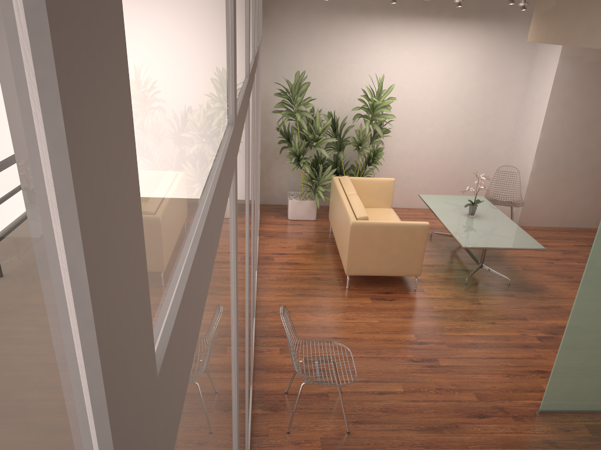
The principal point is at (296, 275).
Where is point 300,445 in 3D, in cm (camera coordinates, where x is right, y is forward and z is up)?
(3, 367, -121)

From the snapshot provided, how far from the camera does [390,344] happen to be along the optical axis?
4878 mm

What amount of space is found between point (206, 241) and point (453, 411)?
12.6 feet

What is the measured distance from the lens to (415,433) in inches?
151

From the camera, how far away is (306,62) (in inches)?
292

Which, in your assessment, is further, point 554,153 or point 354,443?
point 554,153

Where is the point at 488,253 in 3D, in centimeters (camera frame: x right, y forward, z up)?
(256, 694, 29)

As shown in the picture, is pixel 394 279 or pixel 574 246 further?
pixel 574 246

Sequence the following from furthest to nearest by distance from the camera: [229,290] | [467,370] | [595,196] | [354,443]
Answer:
[595,196] > [467,370] > [354,443] > [229,290]

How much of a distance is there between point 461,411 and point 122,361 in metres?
4.18

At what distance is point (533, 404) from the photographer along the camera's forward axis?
4192 mm

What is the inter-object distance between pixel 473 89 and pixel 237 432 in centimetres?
747

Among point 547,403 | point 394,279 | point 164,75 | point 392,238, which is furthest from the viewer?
point 394,279

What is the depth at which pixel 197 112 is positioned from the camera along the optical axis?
59 centimetres

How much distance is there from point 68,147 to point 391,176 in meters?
8.35

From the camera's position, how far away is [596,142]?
24.4 ft

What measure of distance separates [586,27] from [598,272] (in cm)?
168

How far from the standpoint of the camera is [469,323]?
5.29 m

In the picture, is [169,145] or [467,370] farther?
[467,370]

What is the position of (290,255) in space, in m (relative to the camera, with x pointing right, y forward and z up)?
(-0.08, 6.60, 0.26)

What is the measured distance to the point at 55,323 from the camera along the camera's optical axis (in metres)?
0.20

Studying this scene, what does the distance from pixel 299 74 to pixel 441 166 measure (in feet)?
9.02

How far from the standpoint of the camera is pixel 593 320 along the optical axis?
3.73 m
